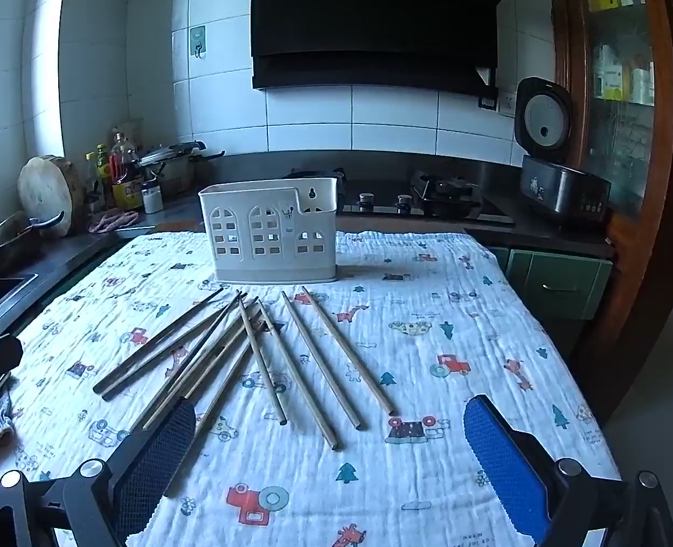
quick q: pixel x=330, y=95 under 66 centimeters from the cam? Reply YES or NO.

NO

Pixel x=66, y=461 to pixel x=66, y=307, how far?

34 centimeters

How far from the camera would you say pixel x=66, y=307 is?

42 centimeters

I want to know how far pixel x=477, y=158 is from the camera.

120 centimeters

